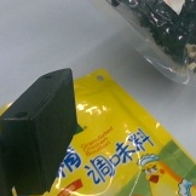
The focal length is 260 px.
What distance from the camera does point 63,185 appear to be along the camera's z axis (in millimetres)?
179

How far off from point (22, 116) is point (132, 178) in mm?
120

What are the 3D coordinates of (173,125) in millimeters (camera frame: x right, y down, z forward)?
(72, 26, 240)

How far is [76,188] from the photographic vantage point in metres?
0.18

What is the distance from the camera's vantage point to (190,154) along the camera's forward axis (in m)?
0.22

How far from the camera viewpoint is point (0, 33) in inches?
12.16

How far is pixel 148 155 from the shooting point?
19.2 centimetres

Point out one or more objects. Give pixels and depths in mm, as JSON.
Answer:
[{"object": "yellow chicken-seasoning pouch", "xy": [128, 185], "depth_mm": 175}]

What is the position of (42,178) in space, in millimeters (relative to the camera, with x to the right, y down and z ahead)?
(-16, 24, 81)

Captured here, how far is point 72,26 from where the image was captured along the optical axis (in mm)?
334

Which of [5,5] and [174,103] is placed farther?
[5,5]

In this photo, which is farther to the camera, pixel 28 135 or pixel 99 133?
pixel 99 133

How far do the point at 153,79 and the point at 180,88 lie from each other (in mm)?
32

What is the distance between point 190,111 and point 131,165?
0.333 feet

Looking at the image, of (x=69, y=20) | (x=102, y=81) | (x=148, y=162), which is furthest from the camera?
(x=69, y=20)

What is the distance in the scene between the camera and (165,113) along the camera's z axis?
0.25m

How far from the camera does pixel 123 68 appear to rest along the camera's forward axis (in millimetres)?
288
